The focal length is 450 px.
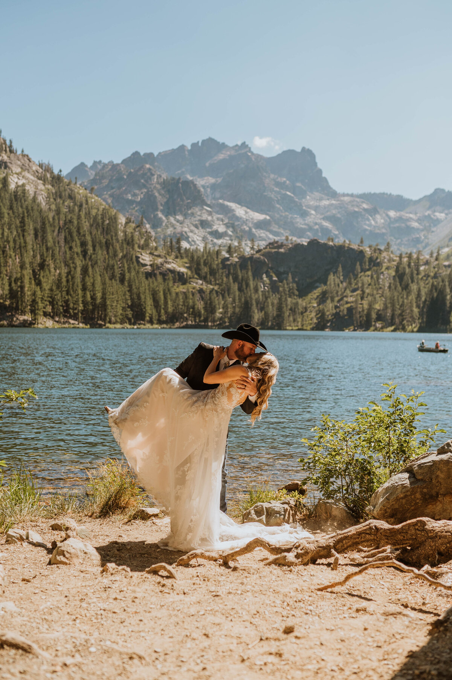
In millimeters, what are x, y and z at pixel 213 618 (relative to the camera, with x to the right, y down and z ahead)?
(-113, 2500, 4043)

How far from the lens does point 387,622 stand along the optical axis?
3.73 meters

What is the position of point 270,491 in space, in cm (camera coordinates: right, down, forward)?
(100, 338, 1006)

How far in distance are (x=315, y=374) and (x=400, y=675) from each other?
4096cm

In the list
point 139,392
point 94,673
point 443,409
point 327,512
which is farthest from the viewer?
point 443,409

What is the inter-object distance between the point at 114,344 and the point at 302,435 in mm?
59140

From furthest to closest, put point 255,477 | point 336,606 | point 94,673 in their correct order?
point 255,477, point 336,606, point 94,673

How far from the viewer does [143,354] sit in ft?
190

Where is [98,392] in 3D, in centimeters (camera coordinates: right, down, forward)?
(-811, 333, 2870)

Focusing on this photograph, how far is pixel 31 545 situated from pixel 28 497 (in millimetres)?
2454

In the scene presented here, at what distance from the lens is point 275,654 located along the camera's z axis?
11.1 feet

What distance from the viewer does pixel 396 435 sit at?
807 centimetres

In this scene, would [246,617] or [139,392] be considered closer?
[246,617]

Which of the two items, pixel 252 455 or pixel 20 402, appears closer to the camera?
pixel 20 402

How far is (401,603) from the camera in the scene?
13.7 ft

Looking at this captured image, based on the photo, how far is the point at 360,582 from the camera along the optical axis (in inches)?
189

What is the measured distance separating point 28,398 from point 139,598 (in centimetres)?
2444

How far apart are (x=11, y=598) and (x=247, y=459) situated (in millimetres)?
11269

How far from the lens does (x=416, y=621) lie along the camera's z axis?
371 cm

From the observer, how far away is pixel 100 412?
73.0 ft

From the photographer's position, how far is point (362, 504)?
766 cm

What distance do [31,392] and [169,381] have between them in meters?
2.38

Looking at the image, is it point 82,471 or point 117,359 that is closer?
point 82,471
